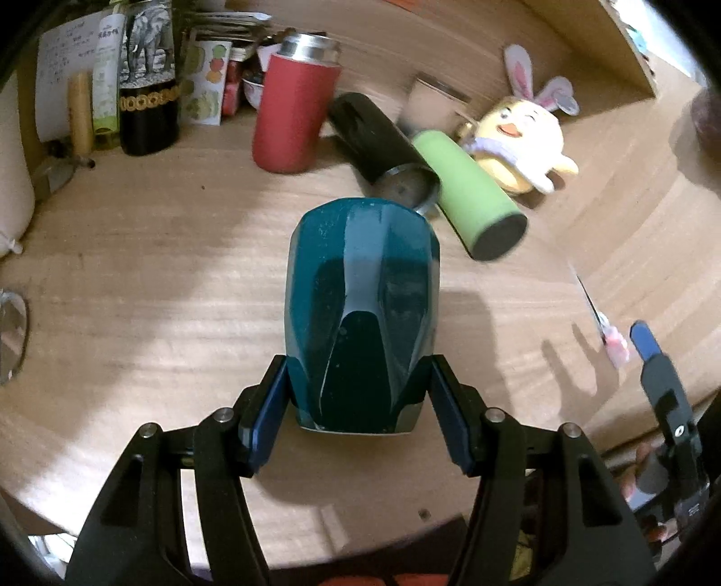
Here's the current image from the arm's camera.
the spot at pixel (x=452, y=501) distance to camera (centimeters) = 12
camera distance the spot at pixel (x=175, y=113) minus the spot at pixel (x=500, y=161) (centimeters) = -17
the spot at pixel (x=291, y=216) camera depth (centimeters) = 20
